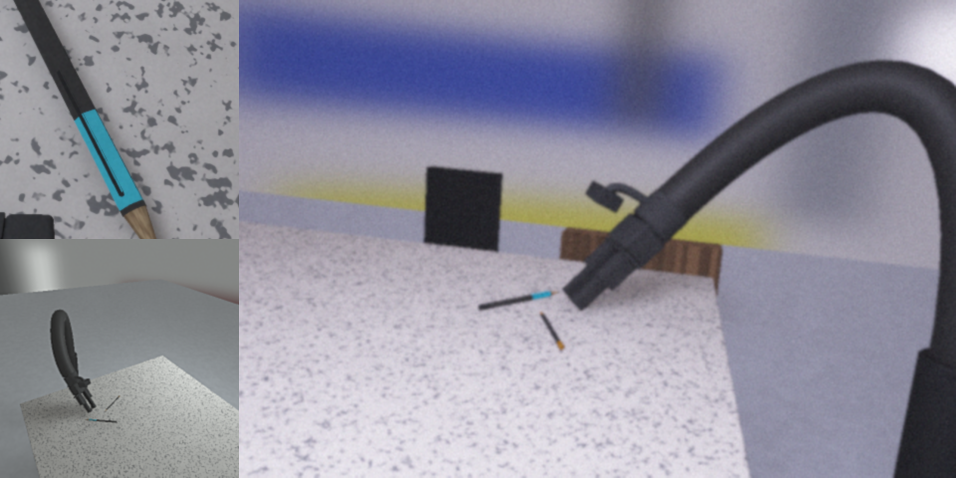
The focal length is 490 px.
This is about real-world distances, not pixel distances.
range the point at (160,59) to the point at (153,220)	6.5 cm
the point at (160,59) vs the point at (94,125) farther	the point at (160,59)
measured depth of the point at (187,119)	18.5 cm
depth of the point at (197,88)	19.3 cm
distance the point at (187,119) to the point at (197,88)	1.4 cm
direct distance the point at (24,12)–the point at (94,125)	5.2 cm
